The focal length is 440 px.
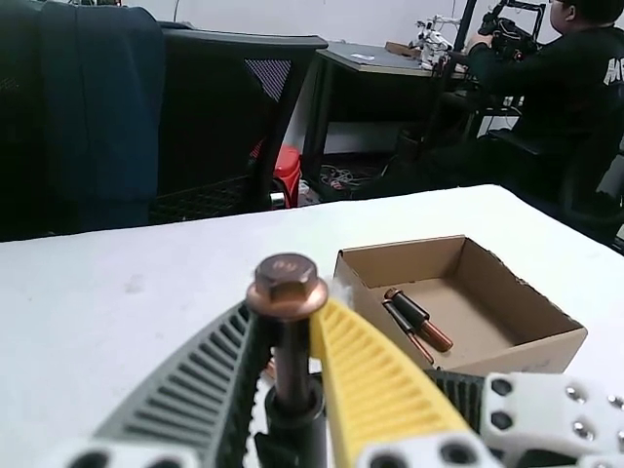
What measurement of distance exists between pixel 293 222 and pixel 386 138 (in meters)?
1.948

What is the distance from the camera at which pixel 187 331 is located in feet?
1.154

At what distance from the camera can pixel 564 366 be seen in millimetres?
359

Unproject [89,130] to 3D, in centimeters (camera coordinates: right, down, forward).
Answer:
(-23.6, -11.0, 46.4)

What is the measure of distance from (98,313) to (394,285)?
26.6 centimetres

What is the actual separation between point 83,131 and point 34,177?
94 millimetres

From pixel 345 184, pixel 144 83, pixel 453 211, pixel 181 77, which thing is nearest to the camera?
pixel 144 83

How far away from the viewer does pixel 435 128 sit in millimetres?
1943

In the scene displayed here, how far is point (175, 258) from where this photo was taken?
436mm

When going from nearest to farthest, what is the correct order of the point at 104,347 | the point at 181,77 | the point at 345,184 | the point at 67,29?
1. the point at 104,347
2. the point at 67,29
3. the point at 181,77
4. the point at 345,184

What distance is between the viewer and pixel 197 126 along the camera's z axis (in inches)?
24.95

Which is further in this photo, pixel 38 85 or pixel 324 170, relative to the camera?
pixel 324 170

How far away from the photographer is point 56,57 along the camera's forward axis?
0.438m

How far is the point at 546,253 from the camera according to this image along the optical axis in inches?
22.02

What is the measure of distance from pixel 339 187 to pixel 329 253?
5.070 ft

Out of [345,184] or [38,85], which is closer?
[38,85]

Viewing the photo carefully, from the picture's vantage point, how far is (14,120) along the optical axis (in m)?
0.479

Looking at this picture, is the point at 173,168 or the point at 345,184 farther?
the point at 345,184

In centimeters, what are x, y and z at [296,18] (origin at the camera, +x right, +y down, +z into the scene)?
(-8.5, -109.5, 223.2)

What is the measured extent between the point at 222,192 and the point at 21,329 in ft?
1.588

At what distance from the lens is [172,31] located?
505 millimetres

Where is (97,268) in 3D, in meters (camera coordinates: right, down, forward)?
(-0.199, 0.031, 0.406)

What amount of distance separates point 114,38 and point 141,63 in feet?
0.114
